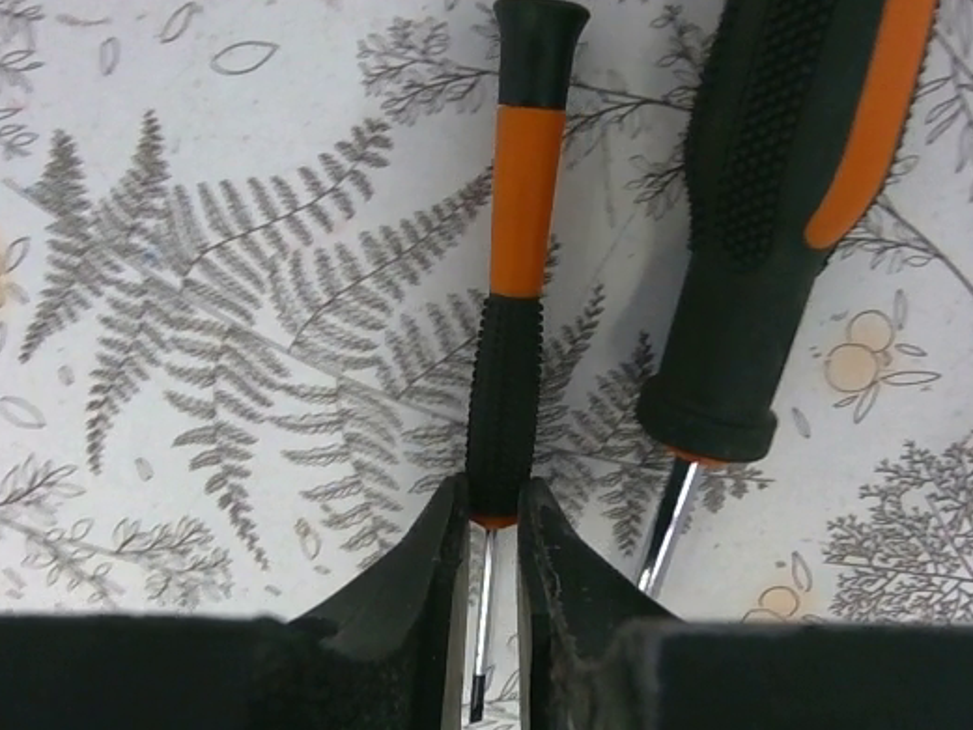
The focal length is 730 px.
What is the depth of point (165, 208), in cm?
14.3
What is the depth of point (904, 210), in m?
0.130
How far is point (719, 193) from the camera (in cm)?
11.2
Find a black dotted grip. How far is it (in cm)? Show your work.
Pixel: (505, 389)
Edge pixels: (494, 517), (513, 300)
Size in pixels = √((513 − 494)² + (517 − 300)²) = 218 px
Actual size ≈ 3.8 cm
Depth = focal length × actual size / size in pixels = 730 × 3.8 / 218 = 12.7 cm
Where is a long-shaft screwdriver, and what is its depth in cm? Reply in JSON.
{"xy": [813, 68], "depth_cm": 10.0}
